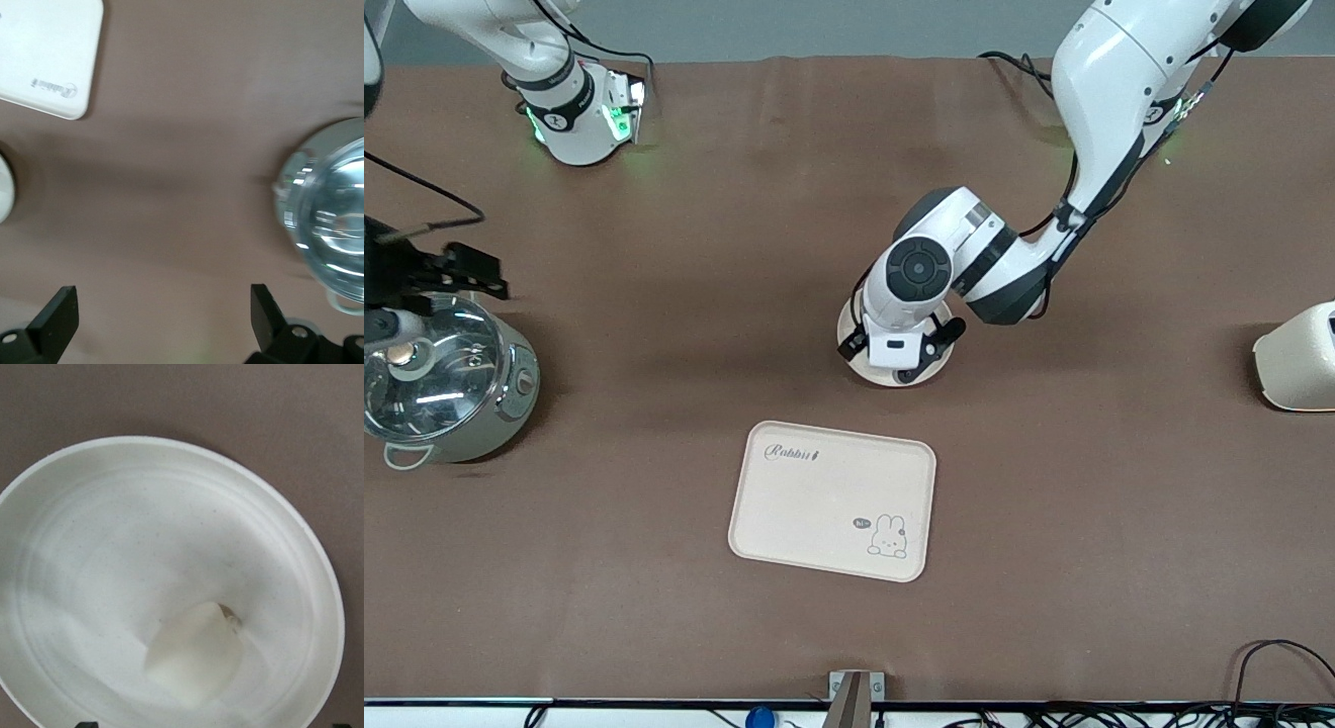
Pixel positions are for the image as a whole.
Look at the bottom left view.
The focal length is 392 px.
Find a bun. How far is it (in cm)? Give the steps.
Location: (196, 653)
Endpoints: (168, 691), (230, 609)
Span in pixels = sqrt((230 - 168)^2 + (691 - 609)^2) = 103 px
True span: about 5.7 cm
Depth = focal length * true span / span in pixels = 392 * 5.7 / 103 = 21.7 cm
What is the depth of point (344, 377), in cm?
17.3
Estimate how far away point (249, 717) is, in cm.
24.5
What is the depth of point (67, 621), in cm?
23.1
